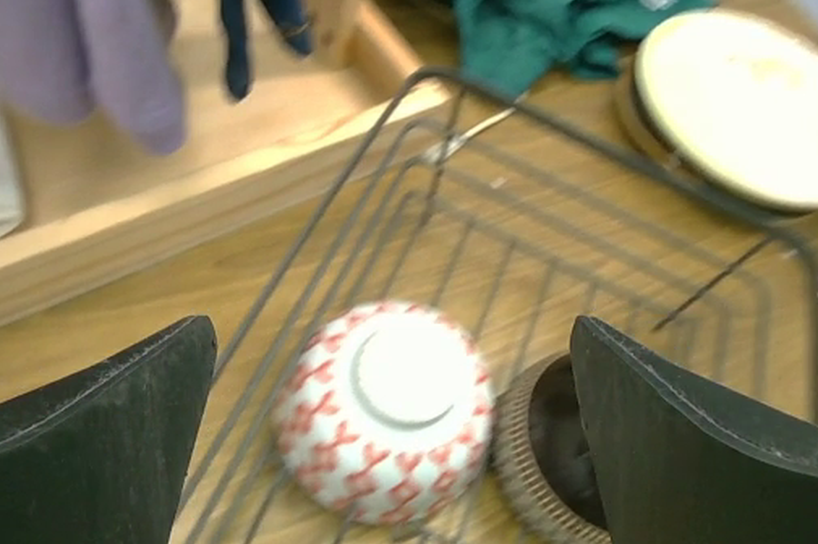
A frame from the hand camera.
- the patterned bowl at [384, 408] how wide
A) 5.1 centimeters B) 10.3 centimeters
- B)
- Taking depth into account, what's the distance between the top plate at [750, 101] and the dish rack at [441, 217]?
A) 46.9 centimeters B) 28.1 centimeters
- B)
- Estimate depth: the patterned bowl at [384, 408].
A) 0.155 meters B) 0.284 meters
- B)
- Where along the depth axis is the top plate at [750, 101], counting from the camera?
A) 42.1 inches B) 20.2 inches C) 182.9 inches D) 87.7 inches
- B)
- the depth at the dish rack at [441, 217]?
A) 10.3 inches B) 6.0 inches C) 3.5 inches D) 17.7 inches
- D)
